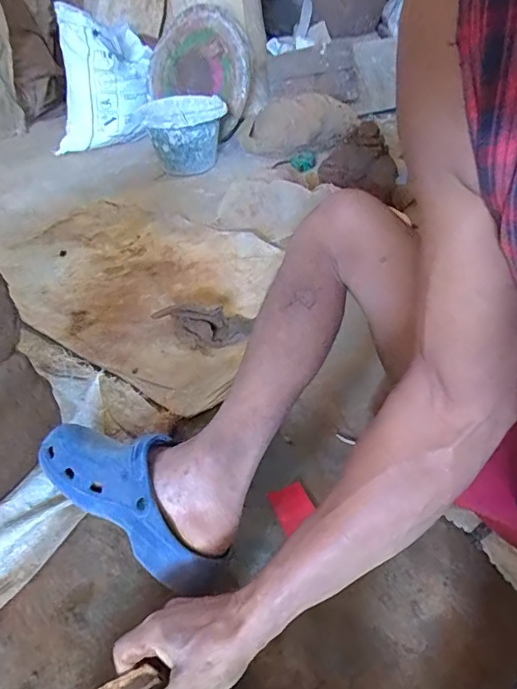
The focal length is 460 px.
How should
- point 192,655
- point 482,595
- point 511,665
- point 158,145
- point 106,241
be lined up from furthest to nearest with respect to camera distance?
point 158,145 → point 106,241 → point 482,595 → point 511,665 → point 192,655

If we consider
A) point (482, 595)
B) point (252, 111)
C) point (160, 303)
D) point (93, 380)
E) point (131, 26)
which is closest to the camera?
point (482, 595)

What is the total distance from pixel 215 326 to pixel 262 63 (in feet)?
3.433

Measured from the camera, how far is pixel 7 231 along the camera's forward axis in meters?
1.104

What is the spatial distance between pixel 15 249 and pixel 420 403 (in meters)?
0.983

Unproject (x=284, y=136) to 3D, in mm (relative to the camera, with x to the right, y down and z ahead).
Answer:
(76, -609, 1345)

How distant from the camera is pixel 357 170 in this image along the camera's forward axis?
102.6 cm

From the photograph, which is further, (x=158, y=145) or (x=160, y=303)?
(x=158, y=145)

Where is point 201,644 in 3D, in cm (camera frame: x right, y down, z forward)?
(-4.6, 23.9, 36.6)

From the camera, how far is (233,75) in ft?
4.422

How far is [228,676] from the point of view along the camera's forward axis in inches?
14.23

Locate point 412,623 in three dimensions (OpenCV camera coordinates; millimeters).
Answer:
(158, 286, 471)

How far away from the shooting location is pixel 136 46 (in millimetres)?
1517

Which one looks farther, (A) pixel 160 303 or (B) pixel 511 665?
(A) pixel 160 303

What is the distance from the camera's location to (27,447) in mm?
598

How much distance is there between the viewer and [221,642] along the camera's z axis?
14.34 inches

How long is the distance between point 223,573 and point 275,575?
0.168m

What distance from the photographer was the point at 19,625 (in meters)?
0.486

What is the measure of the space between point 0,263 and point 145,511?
0.746 m

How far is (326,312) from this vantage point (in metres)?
0.581

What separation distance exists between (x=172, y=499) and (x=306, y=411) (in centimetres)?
25.7

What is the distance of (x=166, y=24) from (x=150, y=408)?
5.120 feet

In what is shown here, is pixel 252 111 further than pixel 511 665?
Yes
